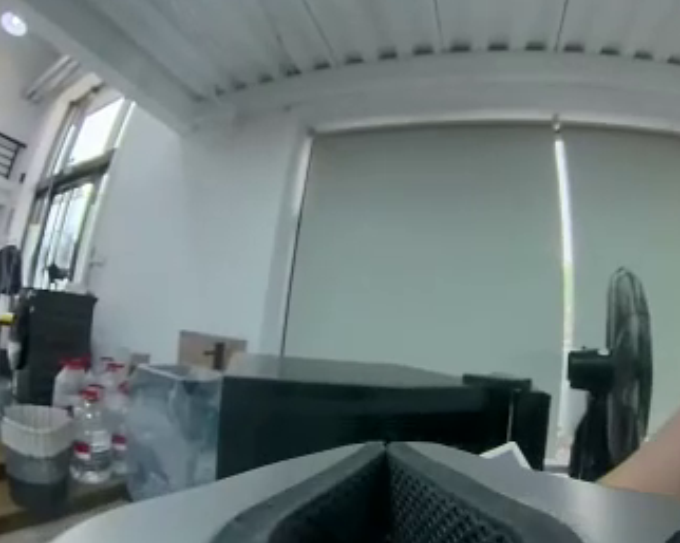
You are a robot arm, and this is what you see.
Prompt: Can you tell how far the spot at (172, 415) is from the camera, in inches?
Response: about 65in

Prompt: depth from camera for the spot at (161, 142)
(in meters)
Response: about 2.85m

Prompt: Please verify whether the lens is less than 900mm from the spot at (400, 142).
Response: no

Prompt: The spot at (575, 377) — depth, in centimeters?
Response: about 99cm

